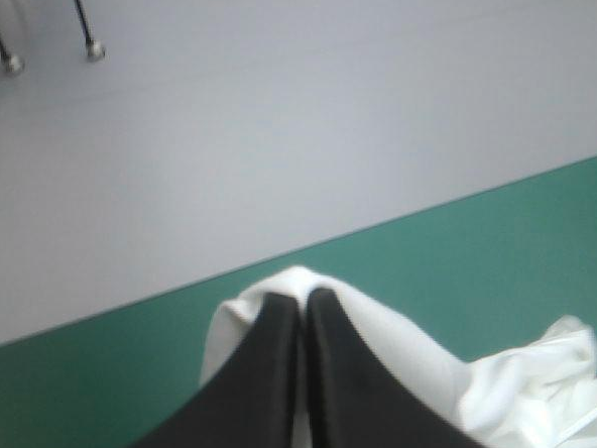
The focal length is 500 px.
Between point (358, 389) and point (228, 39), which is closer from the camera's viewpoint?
point (358, 389)

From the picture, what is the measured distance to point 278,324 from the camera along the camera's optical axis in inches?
3.84

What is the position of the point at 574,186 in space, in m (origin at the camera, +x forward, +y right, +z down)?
(0.684, 0.377, -0.052)

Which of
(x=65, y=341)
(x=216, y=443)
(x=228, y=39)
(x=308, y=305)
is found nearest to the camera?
(x=216, y=443)

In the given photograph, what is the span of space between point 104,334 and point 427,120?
614mm

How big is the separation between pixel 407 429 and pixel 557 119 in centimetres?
93.5

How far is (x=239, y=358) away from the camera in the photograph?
0.086m

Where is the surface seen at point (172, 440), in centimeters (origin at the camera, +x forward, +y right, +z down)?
(6.3, -1.5, 2.6)

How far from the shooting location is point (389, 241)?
623mm

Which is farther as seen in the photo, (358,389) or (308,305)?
(308,305)

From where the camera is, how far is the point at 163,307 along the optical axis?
1.919 ft

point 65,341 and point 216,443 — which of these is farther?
point 65,341

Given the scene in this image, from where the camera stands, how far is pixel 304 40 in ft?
3.397

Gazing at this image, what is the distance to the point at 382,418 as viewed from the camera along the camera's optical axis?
0.069 m

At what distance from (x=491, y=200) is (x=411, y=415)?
2.118 ft

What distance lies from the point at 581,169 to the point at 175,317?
58.2 centimetres

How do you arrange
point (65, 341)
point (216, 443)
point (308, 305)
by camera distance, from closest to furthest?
point (216, 443)
point (308, 305)
point (65, 341)

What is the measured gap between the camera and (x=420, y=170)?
785 millimetres

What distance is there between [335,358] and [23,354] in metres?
0.566

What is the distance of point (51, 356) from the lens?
548mm

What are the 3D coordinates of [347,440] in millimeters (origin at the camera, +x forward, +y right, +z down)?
(63, 6, 26)

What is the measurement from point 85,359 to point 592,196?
0.658 metres

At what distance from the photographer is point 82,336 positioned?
22.18 inches
